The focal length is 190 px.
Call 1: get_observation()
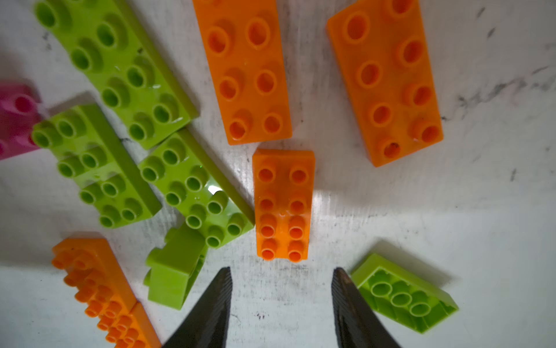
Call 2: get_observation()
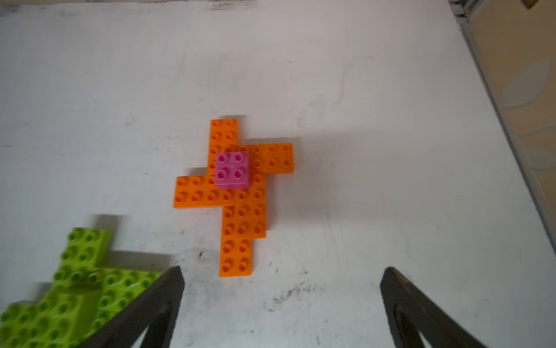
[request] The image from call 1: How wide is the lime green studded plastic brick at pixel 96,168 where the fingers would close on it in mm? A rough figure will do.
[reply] 34 millimetres
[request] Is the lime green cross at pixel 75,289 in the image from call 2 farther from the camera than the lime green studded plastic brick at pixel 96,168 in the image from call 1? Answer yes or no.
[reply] yes
